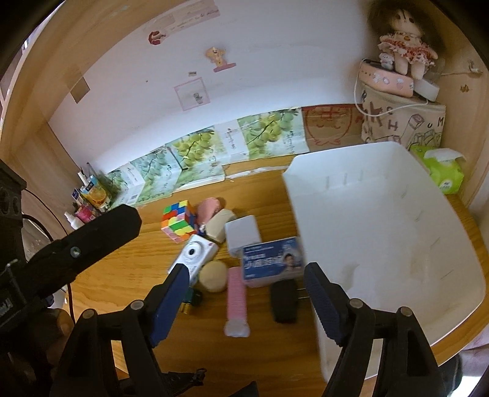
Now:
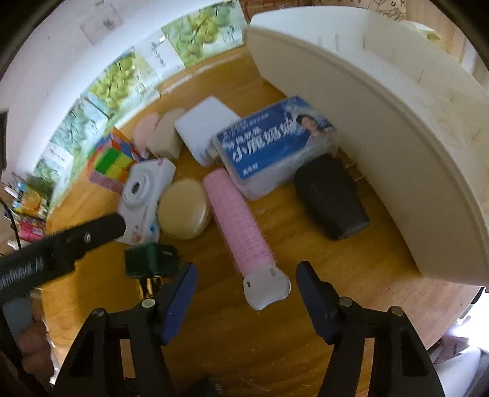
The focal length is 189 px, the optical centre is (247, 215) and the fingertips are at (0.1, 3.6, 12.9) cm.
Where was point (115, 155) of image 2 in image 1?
[184, 225]
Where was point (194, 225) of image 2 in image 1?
[216, 287]
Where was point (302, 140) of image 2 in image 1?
[280, 270]
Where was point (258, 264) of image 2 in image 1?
[237, 317]
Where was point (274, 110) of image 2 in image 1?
[277, 244]
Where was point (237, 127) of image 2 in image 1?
[255, 248]
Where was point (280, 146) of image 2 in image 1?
[269, 269]
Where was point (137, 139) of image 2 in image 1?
[199, 214]
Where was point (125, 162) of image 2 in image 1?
[189, 230]
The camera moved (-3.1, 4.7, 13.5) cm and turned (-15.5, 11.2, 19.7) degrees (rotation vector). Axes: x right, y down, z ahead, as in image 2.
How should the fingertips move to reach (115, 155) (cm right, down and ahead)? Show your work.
Match in image 1: (184, 225)
Lens distortion: too large to triangulate
Estimated depth: about 16.1 cm
Right of the camera: about -14.4 cm
Down from the camera: about -6.6 cm
Offset = (right, down, depth) - fingertips = (-14.4, -6.6, 16.1) - (0.1, 3.6, 12.9) = (-14.5, -10.2, 3.2) cm
Between the fingers? no
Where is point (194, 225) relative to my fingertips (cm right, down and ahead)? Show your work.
Match in image 1: (216, 287)
Lens distortion: too large to triangulate
Estimated depth: about 14.0 cm
Right of the camera: about -4.1 cm
Down from the camera: about 0.8 cm
Offset = (right, down, depth) - fingertips = (-4.1, 0.8, 14.0) - (0.1, 3.6, 12.9) = (-4.2, -2.8, 1.1) cm
Between the fingers? no
